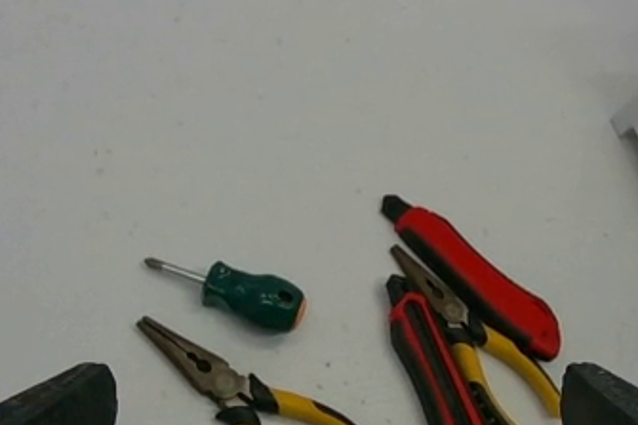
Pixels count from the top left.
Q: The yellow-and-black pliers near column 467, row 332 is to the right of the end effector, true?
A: Yes.
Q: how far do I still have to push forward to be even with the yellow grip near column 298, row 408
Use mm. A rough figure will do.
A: 139 millimetres.
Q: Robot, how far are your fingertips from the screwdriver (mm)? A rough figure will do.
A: 284 millimetres.
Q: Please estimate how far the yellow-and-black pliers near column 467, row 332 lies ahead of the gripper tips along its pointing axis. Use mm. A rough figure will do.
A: 213 millimetres.
